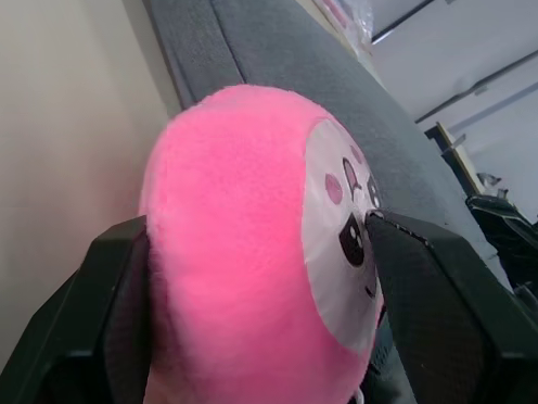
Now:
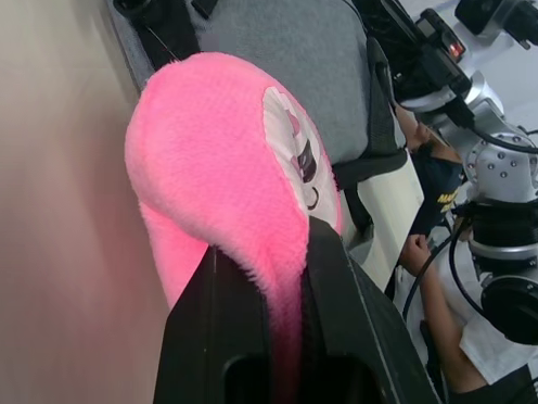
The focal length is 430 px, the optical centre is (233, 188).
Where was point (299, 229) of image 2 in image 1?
moved
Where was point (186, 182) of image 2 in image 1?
moved
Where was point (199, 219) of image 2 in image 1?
moved
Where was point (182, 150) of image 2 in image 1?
moved
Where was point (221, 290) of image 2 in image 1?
on the gripper
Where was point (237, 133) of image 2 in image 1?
moved
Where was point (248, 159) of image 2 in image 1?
moved
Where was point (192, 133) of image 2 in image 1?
moved
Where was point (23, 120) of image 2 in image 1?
out of view
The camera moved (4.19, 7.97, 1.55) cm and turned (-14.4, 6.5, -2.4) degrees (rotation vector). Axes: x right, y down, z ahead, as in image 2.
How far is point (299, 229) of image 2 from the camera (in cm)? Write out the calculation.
Match in image 1: it moved, so can't triangulate
Depth by eye ≈ 7.1 cm
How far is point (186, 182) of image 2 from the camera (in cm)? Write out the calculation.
Match in image 1: it moved, so can't triangulate
Depth by eye ≈ 7.1 cm
